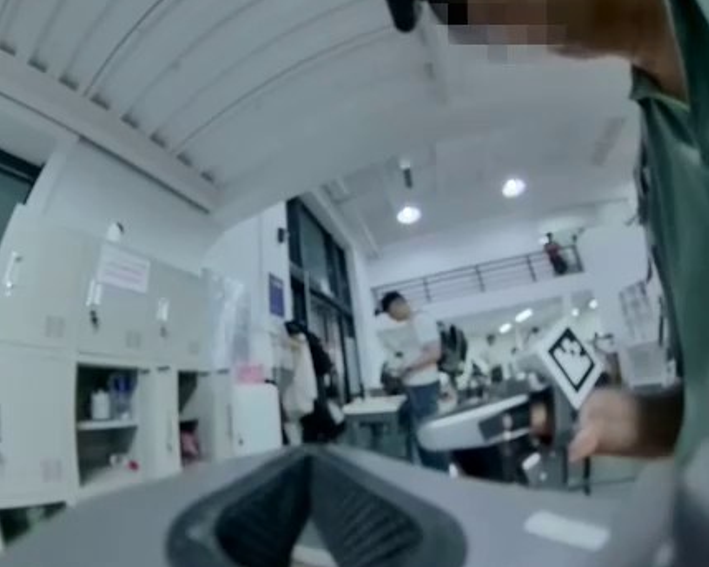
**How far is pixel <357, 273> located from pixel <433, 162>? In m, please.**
Approx. 3.15 metres

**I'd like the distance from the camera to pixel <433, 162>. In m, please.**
Approx. 5.06 metres

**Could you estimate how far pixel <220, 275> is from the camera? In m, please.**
Approx. 1.35 metres

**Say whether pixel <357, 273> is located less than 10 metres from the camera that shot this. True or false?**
True

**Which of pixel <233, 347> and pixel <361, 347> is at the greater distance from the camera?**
Pixel <361, 347>

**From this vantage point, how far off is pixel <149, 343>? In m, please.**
Approx. 0.73 metres

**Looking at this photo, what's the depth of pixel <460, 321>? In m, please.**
Approx. 6.38 metres

